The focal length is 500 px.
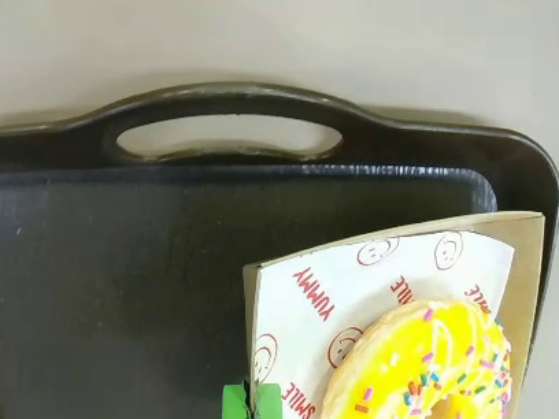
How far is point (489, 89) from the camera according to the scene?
0.209m

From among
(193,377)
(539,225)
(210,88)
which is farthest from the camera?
(193,377)

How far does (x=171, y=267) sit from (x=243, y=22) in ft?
0.345

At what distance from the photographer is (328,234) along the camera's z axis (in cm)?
21.0

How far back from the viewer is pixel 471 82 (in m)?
0.207

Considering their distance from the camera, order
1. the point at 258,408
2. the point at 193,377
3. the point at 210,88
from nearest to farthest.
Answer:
the point at 258,408 → the point at 210,88 → the point at 193,377

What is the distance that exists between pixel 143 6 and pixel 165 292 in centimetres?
12.0

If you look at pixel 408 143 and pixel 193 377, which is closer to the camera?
pixel 408 143

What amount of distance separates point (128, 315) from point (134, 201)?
51mm

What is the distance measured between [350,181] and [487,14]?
10.2 cm

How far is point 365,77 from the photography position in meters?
0.201

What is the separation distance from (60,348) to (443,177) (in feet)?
0.620

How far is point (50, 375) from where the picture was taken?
0.206m

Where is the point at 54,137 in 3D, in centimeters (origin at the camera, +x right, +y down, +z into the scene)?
(-8.1, -2.7, 16.5)

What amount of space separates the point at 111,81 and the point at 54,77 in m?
0.024

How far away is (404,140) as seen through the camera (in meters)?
0.187

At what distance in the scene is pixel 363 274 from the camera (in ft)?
0.528

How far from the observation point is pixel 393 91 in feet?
0.667

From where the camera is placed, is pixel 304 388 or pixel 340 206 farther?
pixel 340 206

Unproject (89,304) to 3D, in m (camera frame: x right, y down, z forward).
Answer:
(-0.082, 0.040, 0.202)

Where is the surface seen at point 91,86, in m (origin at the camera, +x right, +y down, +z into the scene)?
(-0.074, -0.051, 0.185)

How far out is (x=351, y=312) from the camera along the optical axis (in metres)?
0.162

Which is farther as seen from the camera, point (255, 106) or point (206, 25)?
point (206, 25)
